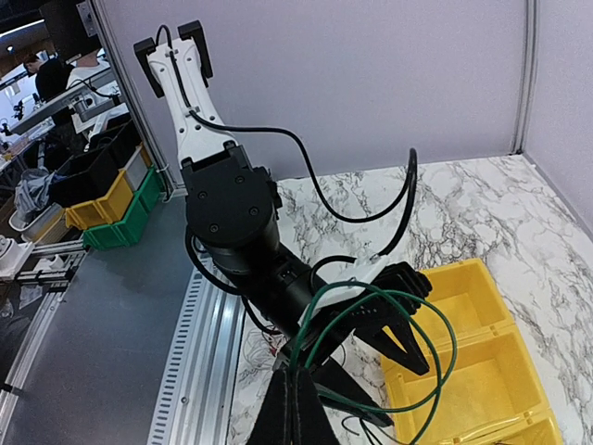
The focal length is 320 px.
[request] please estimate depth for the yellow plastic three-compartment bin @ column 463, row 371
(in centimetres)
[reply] Somewhere near 36.2 centimetres.
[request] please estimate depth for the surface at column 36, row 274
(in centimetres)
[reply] Somewhere near 70.0 centimetres.
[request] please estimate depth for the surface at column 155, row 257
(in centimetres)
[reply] Somewhere near 68.5 centimetres.
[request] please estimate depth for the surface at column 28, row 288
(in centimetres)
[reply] Somewhere near 69.6 centimetres.
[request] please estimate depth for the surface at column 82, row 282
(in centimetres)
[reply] Somewhere near 67.2 centimetres.
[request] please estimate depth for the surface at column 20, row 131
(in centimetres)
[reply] Somewhere near 67.2 centimetres.
